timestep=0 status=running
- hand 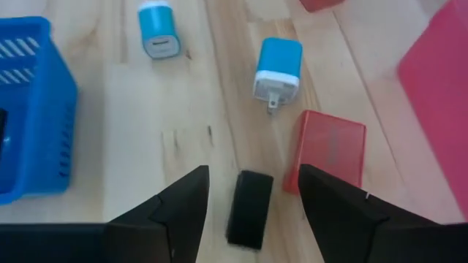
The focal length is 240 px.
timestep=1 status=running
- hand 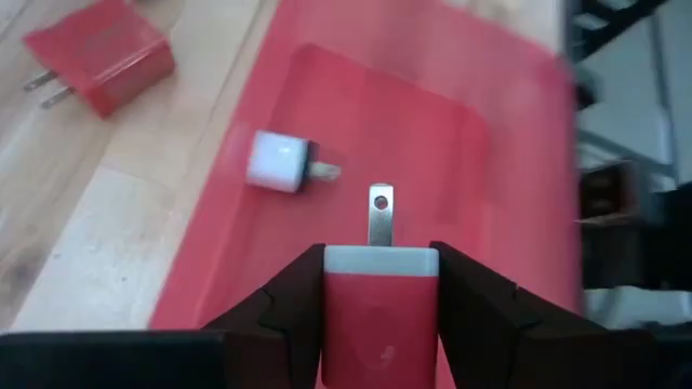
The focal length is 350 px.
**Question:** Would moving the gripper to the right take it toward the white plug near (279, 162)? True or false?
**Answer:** False.

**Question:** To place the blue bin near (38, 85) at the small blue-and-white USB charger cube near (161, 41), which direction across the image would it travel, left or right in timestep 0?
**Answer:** right

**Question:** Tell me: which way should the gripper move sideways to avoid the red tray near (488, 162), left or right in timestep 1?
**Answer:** left

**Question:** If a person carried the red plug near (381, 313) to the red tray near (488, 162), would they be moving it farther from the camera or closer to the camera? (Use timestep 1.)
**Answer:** farther

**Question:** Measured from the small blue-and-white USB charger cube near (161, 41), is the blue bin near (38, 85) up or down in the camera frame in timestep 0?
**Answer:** down

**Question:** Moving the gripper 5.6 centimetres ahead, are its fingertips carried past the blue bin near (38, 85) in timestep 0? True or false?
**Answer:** True.

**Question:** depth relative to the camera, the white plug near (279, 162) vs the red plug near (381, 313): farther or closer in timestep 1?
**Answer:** farther

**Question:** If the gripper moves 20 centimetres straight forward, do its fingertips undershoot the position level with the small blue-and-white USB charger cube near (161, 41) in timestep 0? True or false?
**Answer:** False.

